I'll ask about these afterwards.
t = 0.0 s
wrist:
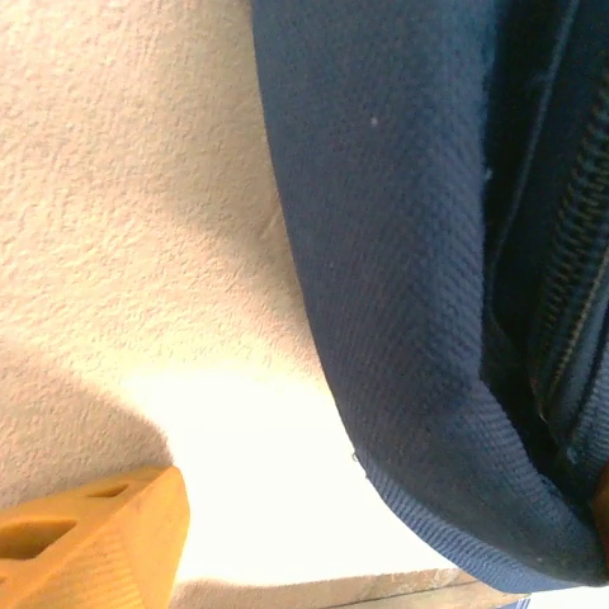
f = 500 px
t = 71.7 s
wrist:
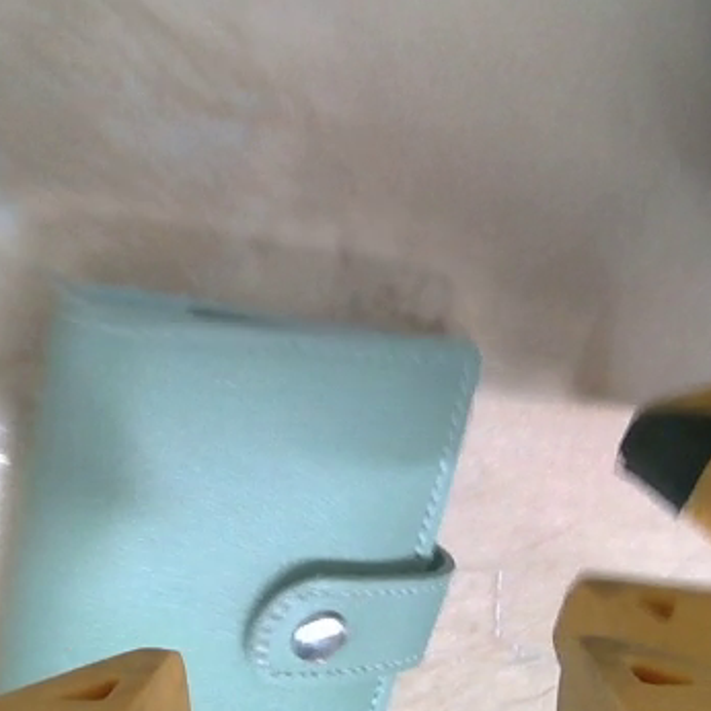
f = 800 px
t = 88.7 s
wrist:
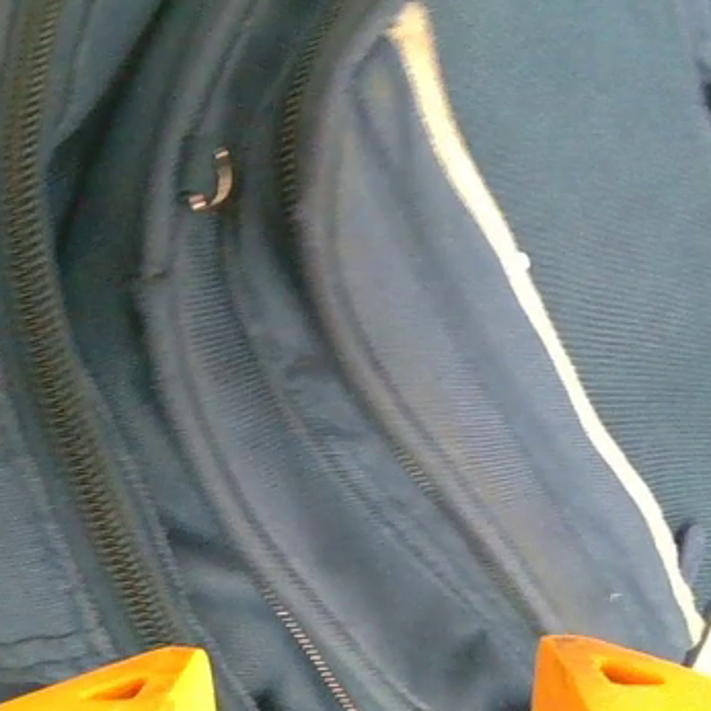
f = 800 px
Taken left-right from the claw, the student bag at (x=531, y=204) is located 0.037 m right.
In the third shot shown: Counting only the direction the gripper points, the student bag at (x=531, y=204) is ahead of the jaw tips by 0.109 m.
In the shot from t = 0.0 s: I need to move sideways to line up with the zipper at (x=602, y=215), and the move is 0.031 m right.
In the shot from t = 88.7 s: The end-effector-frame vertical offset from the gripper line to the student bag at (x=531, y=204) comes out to 0.029 m up.
